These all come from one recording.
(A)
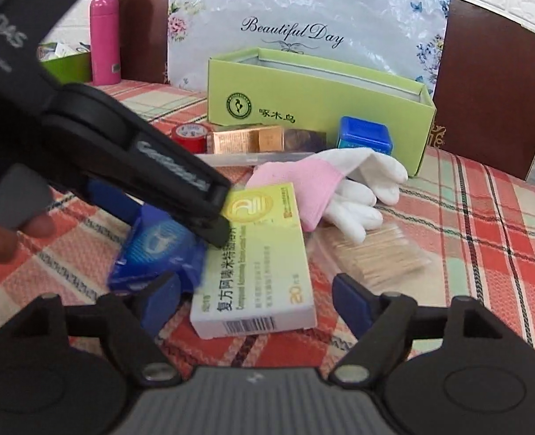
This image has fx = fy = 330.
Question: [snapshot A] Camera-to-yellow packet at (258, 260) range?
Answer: around 7.2 inches

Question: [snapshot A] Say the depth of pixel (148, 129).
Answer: around 4.3 inches

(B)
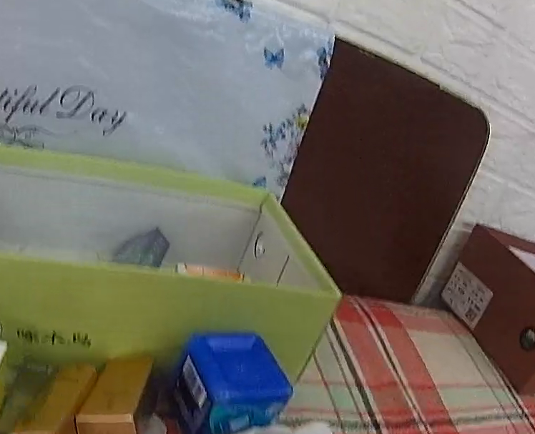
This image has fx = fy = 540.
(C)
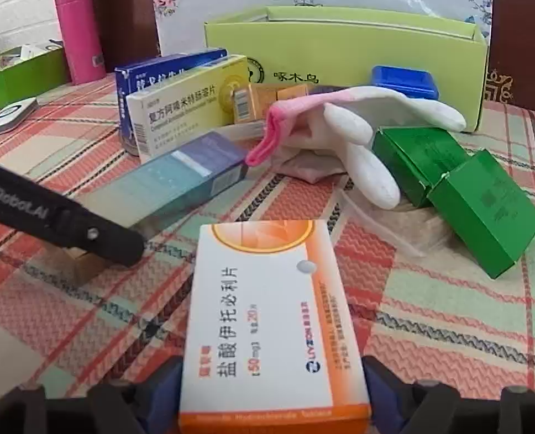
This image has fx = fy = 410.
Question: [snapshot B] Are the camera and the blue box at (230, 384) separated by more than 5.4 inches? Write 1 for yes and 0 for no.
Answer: 1

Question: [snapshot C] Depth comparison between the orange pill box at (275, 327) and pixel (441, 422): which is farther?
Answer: the orange pill box at (275, 327)

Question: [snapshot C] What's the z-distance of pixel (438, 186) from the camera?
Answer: around 8.5 inches

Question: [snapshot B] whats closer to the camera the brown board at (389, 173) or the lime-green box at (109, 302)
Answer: the lime-green box

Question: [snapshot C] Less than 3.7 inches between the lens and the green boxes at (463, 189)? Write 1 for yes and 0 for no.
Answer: 0

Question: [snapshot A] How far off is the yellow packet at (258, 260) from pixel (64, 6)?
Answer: around 6.2 inches

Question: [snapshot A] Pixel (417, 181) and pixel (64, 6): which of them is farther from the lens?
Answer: pixel (417, 181)

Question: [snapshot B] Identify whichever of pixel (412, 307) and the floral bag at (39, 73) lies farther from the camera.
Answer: pixel (412, 307)

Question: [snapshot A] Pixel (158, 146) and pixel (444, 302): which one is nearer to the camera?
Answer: pixel (158, 146)

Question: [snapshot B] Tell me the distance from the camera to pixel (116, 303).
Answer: around 11.5 inches

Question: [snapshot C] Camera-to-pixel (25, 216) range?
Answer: around 4.8 inches

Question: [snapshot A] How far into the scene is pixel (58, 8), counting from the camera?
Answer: around 3.3 inches

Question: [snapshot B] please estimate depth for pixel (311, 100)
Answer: around 17.8 inches

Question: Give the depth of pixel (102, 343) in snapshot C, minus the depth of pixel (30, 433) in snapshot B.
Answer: -1.5 inches

